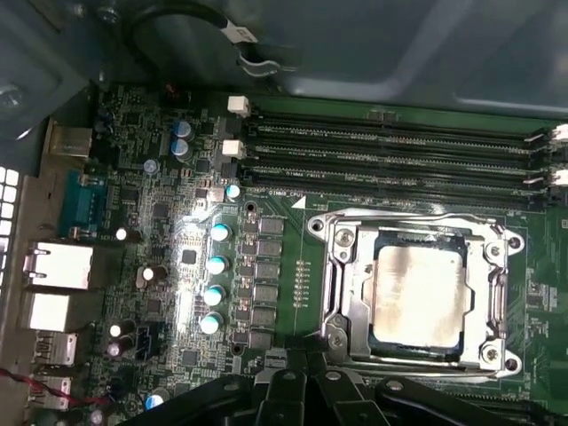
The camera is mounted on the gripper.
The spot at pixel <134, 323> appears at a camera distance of 16.3 cm.
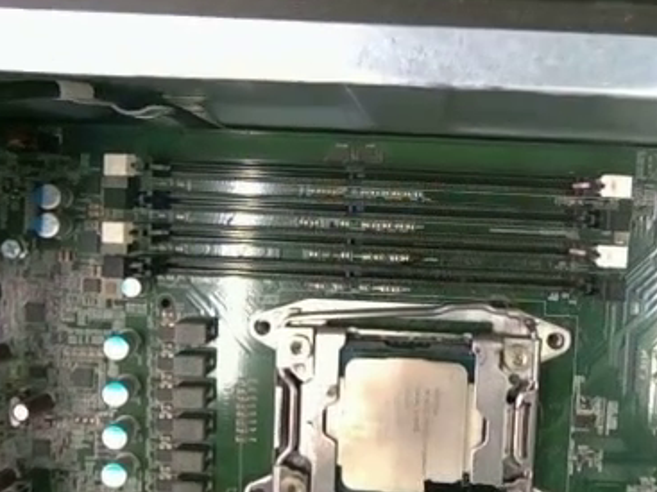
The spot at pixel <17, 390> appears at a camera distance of 25.0 cm.
